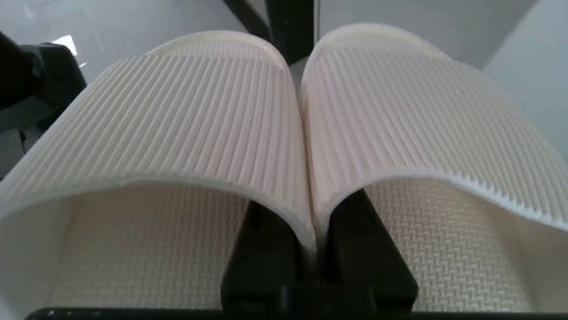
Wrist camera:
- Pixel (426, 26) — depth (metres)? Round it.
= 0.34
